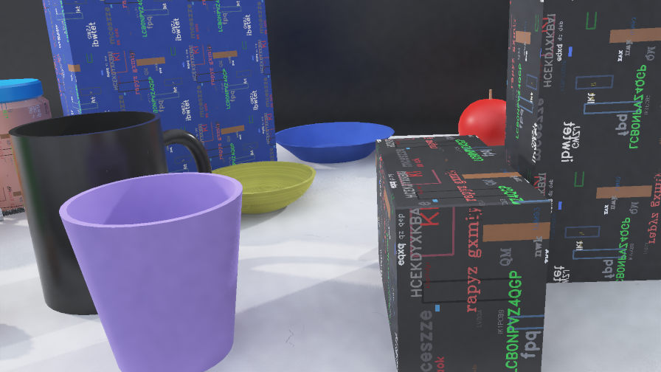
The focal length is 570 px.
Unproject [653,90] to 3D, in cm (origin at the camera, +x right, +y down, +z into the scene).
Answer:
(17.0, -5.0, 30.2)

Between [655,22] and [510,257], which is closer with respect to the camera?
[510,257]

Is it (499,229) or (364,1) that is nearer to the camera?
(499,229)

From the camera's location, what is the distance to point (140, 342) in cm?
25.4

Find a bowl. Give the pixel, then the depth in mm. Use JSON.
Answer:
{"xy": [268, 181], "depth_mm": 538}

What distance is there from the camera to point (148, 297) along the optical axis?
24.3 centimetres

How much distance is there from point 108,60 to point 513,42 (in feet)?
1.007

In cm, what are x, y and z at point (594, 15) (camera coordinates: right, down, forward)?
(13.5, -8.7, 29.2)

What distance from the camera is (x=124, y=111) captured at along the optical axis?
14.72 inches

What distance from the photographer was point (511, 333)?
24.5cm

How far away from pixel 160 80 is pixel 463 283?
34.1 cm

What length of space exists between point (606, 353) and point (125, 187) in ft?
0.816

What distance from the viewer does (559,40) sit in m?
0.296

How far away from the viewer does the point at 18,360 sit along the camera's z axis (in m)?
0.287

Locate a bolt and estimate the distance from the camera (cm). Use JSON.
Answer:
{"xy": [10, 212], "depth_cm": 50.0}

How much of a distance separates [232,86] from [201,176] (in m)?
0.242

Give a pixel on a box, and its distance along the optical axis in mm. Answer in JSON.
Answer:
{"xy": [460, 256], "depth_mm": 235}

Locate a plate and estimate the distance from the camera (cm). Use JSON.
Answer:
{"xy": [331, 139], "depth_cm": 71.5}

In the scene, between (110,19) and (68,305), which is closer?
(68,305)

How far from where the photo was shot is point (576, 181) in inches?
12.49

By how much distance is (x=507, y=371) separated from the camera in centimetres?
25.1
